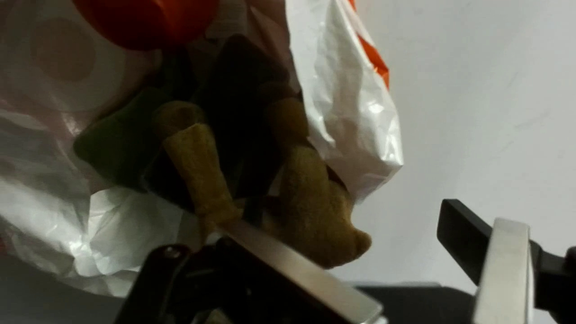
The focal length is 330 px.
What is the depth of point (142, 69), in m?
0.257
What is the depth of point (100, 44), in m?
0.249
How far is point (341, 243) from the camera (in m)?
0.167
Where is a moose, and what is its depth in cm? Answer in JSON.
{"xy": [310, 202], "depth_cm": 16.9}
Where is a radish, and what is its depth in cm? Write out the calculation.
Position in the image: (152, 22)
Opposite edges: (91, 25), (209, 25)
Apparent size = 209 - 91 = 118 px
True size ≈ 6.8 cm
Distance = focal length * true size / apparent size = 330 * 6.8 / 118 = 19.0 cm
